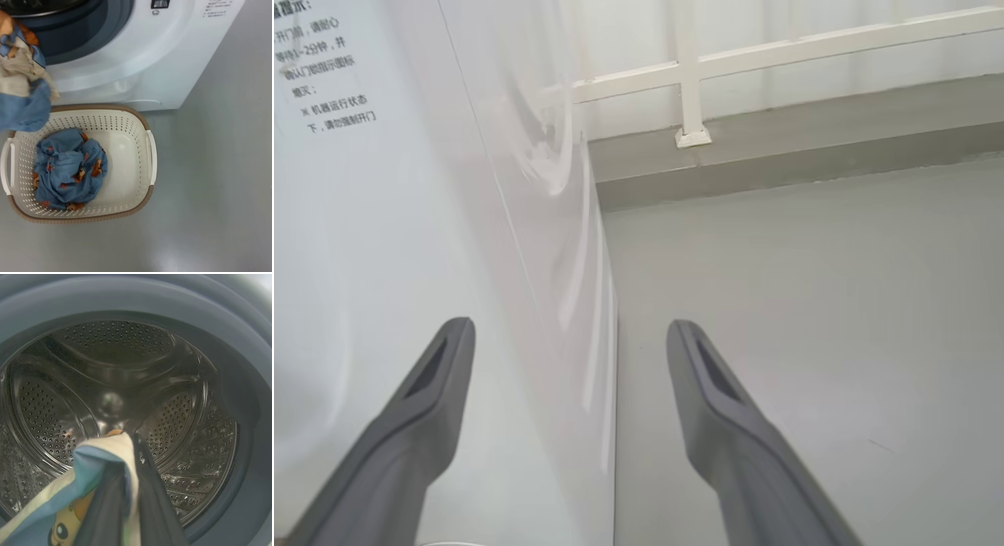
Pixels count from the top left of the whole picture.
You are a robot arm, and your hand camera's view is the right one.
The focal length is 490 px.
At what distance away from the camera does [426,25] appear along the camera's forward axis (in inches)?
7.34

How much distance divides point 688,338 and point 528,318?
0.627 ft

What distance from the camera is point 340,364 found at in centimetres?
25.4

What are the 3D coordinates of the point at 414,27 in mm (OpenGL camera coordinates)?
(-86, 94, -178)

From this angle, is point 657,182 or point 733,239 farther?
point 657,182

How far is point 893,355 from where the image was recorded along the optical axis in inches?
26.24

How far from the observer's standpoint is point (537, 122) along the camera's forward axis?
1.168 feet

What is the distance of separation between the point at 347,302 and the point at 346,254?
0.03m

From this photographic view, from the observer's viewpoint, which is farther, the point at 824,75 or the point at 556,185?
the point at 824,75

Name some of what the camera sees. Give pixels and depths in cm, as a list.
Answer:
- white railing (815,41): 108.0 cm

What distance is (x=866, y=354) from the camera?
671 millimetres

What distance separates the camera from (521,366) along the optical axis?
26.1 cm

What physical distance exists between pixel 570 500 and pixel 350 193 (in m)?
0.25

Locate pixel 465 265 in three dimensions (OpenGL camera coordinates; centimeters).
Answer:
(-8.1, 0.4, -21.8)

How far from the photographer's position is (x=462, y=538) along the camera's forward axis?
35.9 cm

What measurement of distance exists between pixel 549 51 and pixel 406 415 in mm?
424

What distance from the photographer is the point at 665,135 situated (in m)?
1.23

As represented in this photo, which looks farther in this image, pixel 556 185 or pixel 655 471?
pixel 655 471
